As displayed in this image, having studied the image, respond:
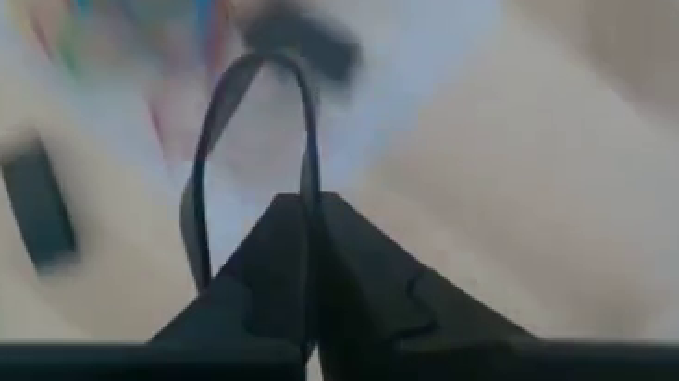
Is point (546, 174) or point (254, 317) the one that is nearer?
point (254, 317)

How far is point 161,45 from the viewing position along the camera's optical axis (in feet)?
0.859

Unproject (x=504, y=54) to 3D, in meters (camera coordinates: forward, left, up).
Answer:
(0.275, -0.071, 0.060)

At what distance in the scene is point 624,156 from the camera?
0.923ft

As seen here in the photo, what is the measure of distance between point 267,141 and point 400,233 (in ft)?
0.236

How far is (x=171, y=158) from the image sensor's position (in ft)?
0.877

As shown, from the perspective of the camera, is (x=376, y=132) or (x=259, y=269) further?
(x=376, y=132)

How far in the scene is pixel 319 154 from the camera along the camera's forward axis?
0.273 metres

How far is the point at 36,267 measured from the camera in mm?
254

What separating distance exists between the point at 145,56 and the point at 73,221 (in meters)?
0.084

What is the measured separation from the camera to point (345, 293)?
7.9 centimetres

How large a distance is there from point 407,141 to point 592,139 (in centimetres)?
7.9

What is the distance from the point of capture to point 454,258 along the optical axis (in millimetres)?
280

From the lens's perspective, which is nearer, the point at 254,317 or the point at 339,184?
the point at 254,317

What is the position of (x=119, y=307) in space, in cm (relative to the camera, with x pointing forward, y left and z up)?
(27.2, 10.2, -5.5)

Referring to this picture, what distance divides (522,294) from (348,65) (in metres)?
0.126

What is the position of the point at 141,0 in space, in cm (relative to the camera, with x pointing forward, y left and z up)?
(26.0, 9.0, 8.7)

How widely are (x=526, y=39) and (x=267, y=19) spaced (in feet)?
0.374

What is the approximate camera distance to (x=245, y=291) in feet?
0.236

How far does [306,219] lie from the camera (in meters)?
0.100
